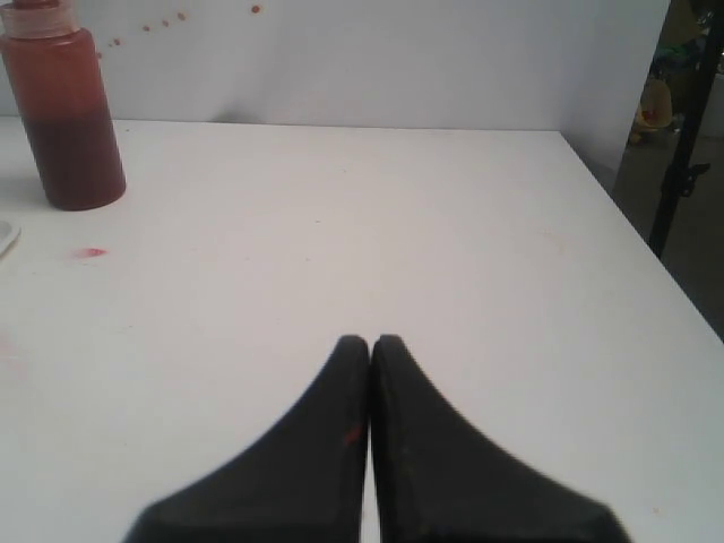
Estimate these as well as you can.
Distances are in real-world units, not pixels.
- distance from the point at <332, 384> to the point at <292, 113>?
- 0.638 m
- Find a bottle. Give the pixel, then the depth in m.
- <66, 113>, 0.471 m
